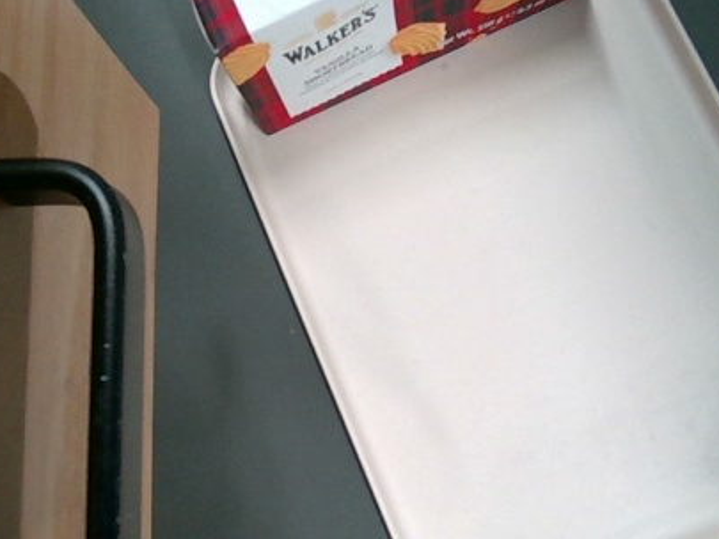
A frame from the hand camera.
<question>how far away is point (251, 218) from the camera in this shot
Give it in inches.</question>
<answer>approximately 16.6 inches</answer>
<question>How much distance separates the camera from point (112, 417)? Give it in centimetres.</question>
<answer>approximately 12.9 centimetres</answer>
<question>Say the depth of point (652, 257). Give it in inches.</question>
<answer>approximately 15.5 inches</answer>
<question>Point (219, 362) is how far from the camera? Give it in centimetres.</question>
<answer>approximately 40.6 centimetres</answer>
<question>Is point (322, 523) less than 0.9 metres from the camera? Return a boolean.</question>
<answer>true</answer>
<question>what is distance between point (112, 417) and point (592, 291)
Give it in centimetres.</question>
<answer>approximately 32.2 centimetres</answer>
